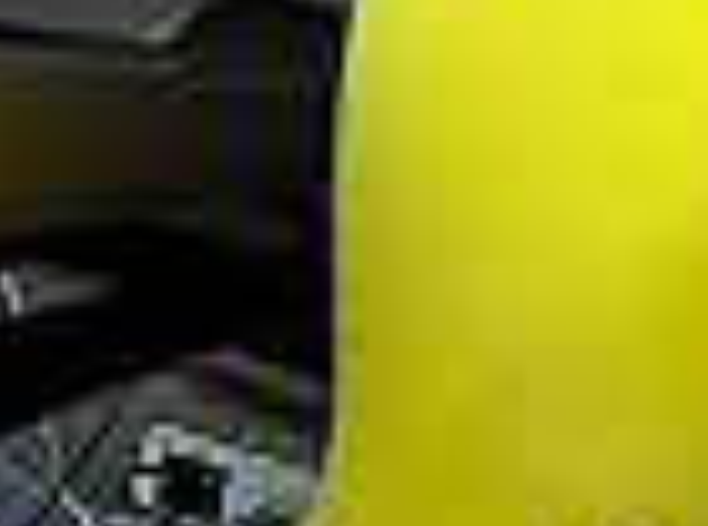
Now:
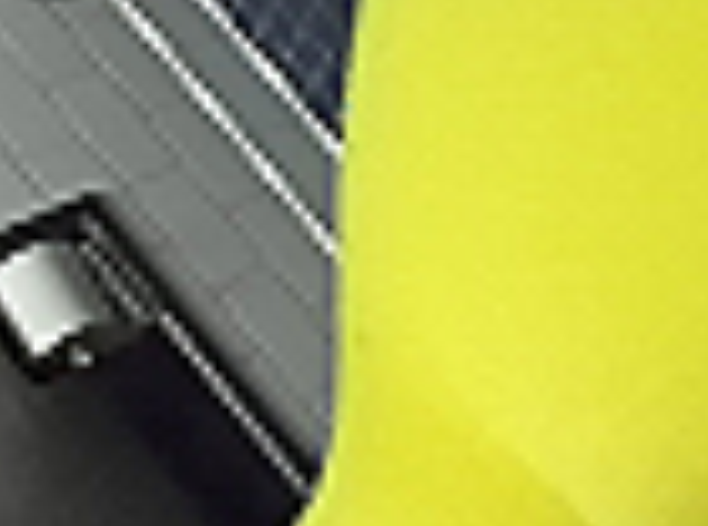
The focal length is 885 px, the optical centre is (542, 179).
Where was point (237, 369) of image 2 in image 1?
out of view
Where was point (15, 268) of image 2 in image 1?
out of view
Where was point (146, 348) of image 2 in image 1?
out of view
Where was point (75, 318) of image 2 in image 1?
out of view
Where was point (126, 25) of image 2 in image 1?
out of view
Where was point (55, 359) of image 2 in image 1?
out of view
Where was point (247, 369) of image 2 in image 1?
out of view
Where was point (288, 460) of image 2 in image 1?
out of view
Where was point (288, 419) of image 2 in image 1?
out of view
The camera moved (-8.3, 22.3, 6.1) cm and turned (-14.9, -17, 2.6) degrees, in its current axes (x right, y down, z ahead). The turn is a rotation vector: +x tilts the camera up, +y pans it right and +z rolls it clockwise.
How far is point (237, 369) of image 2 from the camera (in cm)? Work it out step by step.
Same point in image 1: out of view, so can't triangulate
Depth by eye: about 93.7 cm
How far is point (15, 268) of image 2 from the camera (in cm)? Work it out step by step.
Same point in image 1: out of view, so can't triangulate
Depth by eye: about 87.4 cm
